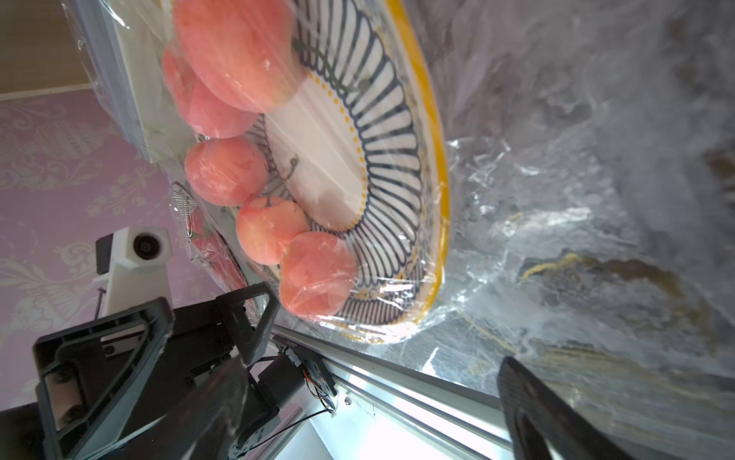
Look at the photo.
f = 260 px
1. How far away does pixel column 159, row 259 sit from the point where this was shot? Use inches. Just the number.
8.9
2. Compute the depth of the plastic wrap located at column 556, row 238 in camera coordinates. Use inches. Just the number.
3.6
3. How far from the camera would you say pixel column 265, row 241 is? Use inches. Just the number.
6.9
